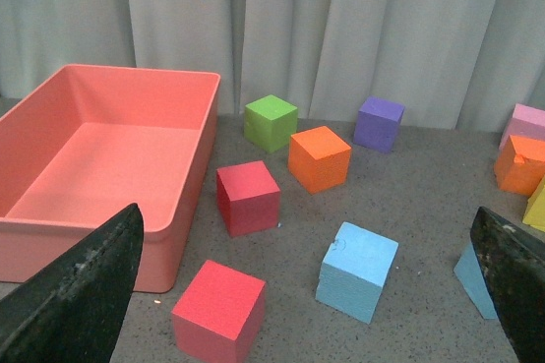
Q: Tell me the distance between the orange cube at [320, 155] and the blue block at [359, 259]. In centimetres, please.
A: 16.9 centimetres
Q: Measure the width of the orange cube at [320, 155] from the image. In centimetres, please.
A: 9.5 centimetres
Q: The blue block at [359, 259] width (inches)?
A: 2.2 inches
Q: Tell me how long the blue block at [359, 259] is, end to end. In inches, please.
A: 3.2 inches
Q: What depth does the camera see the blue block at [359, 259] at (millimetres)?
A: 370 millimetres
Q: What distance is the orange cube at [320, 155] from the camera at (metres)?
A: 0.509 metres
